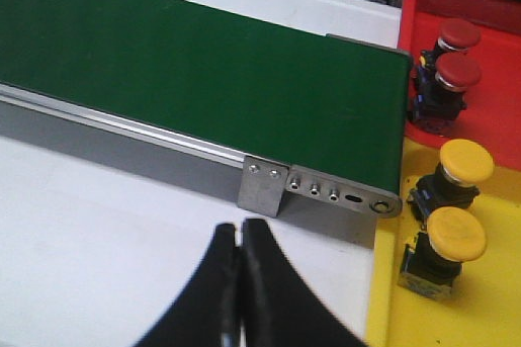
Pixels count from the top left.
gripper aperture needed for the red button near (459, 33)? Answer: 35 millimeters
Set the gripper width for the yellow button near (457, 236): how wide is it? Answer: 35 millimeters
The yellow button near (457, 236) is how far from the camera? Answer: 317 millimeters
